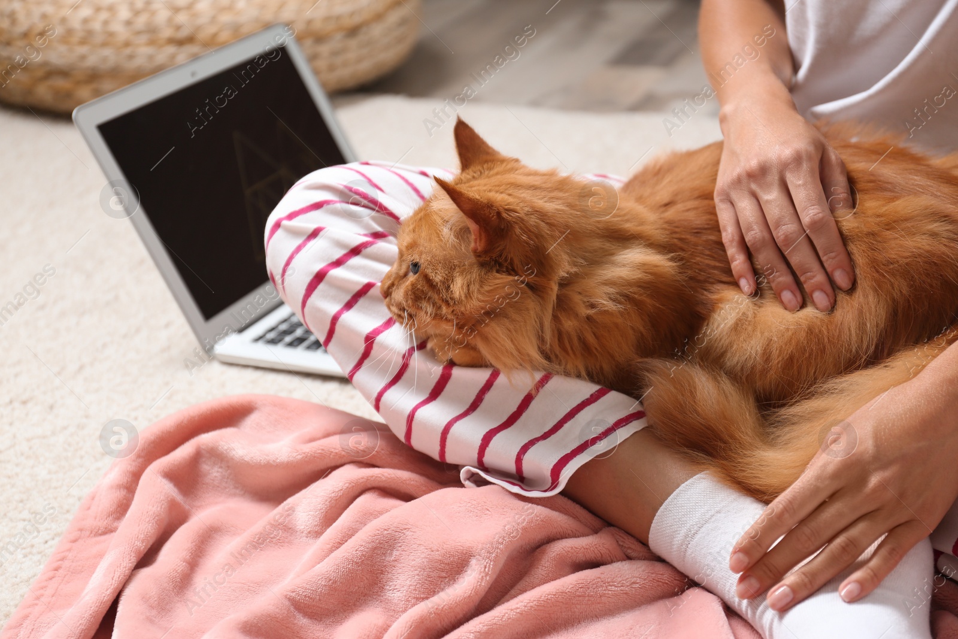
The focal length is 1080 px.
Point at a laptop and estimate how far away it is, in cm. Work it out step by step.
Position in the image: (220, 186)
Opposite edges: (205, 54), (242, 361)
Span in the image = √((242 - 205)² + (361 - 54)²) = 309 px
True span ≈ 25.0 cm
Distance from the camera = focal length · true span / span in the image = 1080 · 25.0 / 309 = 87.4 cm
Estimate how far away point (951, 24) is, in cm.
65.0
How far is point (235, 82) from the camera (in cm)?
91.0
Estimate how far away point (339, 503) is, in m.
0.625
